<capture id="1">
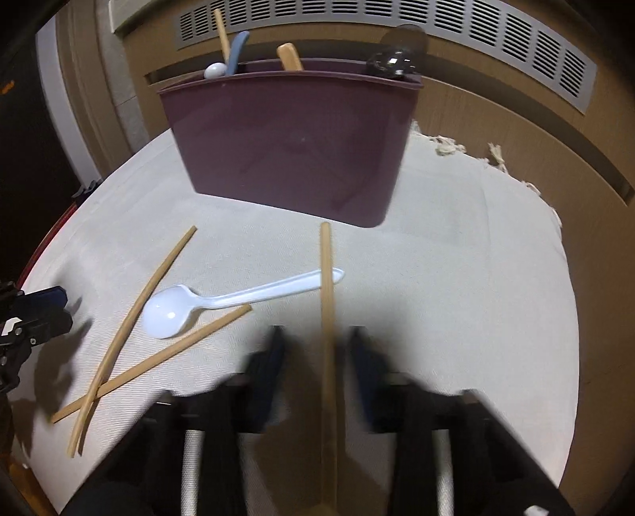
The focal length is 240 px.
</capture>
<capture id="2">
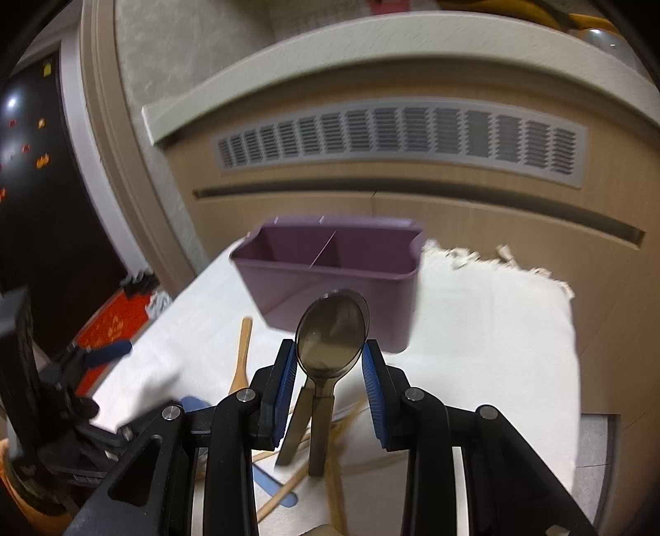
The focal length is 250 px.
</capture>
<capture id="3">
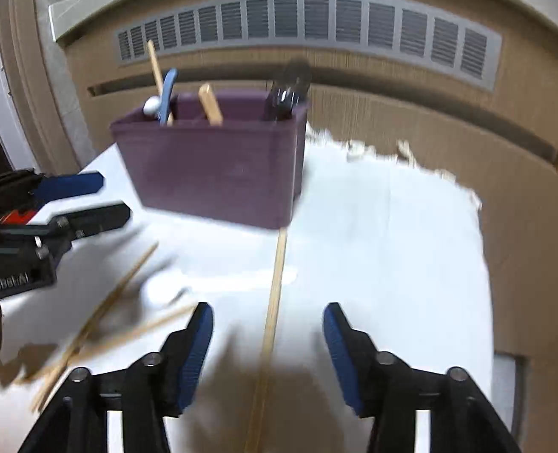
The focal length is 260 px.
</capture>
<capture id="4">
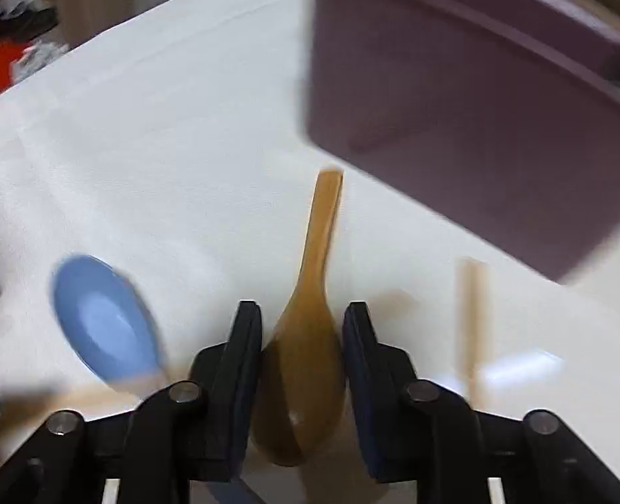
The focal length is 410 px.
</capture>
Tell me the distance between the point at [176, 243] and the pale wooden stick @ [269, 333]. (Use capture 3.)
About 12.4 cm
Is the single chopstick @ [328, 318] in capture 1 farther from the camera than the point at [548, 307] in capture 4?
No
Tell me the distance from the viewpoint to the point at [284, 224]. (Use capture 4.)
About 19.6 cm
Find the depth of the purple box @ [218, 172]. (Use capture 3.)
About 20.7 cm
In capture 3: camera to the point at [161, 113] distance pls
About 24.0 cm
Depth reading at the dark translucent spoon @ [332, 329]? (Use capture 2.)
About 12.6 cm
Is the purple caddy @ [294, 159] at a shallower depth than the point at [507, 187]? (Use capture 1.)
Yes
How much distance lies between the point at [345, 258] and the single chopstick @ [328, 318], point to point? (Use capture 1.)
About 4.3 cm
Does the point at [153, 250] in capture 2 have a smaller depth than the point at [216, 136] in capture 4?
No
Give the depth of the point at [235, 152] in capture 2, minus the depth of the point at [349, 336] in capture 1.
26.7 cm
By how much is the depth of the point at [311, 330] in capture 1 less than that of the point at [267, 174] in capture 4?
8.2 cm
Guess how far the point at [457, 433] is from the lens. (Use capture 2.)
About 6.1 cm
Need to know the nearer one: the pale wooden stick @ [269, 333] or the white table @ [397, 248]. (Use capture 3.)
The pale wooden stick
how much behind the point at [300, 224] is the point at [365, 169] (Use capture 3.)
About 5.8 cm
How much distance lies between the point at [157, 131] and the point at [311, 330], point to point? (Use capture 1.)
About 58.6 cm
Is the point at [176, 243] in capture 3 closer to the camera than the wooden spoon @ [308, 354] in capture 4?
No
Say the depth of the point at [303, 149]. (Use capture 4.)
About 22.2 cm
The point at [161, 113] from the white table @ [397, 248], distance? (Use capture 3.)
About 27.1 cm
